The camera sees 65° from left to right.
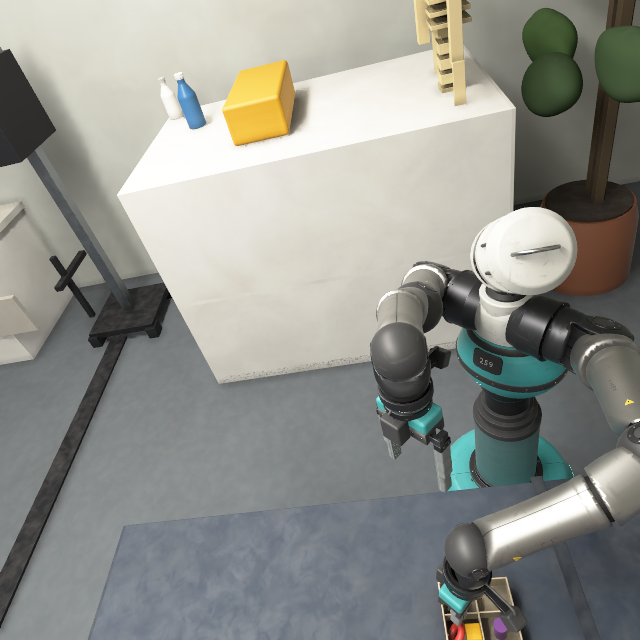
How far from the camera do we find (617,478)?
24.05 inches

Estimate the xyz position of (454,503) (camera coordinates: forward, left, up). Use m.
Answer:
(1.029, -0.276, -0.377)

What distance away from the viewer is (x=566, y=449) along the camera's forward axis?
71.93 inches

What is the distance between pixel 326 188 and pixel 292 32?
1173 mm

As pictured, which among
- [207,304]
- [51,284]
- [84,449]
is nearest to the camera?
[207,304]

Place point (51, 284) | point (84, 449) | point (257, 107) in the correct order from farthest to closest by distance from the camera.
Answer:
1. point (51, 284)
2. point (84, 449)
3. point (257, 107)

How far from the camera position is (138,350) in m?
2.844

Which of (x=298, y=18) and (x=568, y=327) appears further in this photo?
(x=298, y=18)

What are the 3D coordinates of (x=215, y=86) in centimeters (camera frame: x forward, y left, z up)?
(264.0, 55.0, 122.9)

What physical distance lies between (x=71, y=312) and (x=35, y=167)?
45.59 inches

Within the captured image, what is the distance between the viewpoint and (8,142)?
2176mm

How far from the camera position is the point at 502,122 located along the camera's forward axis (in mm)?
1633

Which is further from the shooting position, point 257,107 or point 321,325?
point 321,325

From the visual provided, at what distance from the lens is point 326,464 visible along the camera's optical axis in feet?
6.591

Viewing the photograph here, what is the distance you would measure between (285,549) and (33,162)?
7.387ft

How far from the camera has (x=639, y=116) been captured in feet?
8.908

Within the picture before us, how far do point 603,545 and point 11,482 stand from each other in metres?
2.423

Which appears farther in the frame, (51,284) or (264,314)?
(51,284)

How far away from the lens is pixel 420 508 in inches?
40.86

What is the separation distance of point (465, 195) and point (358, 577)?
134.1 centimetres

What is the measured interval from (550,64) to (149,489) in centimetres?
226.7

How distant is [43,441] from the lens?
2.472 m

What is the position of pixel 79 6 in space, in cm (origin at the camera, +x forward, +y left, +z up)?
(240.7, 115.4, 150.5)
